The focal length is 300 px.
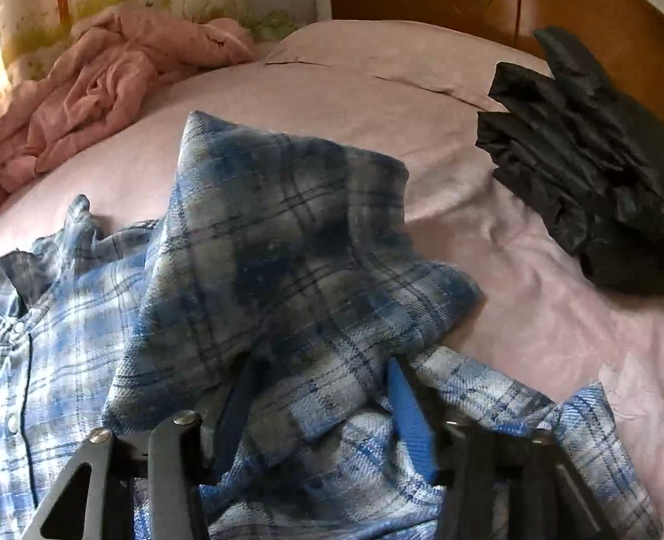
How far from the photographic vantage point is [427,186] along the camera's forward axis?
21.6 cm

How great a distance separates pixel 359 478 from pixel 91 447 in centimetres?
8.6

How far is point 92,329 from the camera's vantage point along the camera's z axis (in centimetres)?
14.4

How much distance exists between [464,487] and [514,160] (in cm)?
21.7

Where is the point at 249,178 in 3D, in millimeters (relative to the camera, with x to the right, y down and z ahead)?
(-31, -35, 109)

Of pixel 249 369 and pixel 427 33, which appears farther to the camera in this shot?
pixel 427 33

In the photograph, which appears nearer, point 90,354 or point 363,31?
point 90,354

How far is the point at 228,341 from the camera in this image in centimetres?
10.4

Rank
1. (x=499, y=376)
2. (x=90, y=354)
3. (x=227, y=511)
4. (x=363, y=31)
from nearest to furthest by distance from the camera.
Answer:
(x=227, y=511) < (x=499, y=376) < (x=90, y=354) < (x=363, y=31)

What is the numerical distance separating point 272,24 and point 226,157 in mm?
1186

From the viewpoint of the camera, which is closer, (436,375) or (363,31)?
(436,375)

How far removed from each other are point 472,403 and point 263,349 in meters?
0.087

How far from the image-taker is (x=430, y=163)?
23.8 centimetres

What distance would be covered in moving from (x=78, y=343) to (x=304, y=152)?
0.178 m

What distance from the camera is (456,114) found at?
32.8 cm

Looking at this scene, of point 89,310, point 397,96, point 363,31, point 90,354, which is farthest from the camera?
point 363,31

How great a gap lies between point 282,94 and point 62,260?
0.363m

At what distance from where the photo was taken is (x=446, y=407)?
80 millimetres

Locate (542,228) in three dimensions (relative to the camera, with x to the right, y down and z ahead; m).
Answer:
(0.161, -0.033, 0.189)

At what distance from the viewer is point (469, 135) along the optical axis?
0.285 metres

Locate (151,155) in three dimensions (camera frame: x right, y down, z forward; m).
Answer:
(-0.217, -0.143, 0.302)

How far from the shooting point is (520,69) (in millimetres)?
160

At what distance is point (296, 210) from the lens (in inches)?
4.90
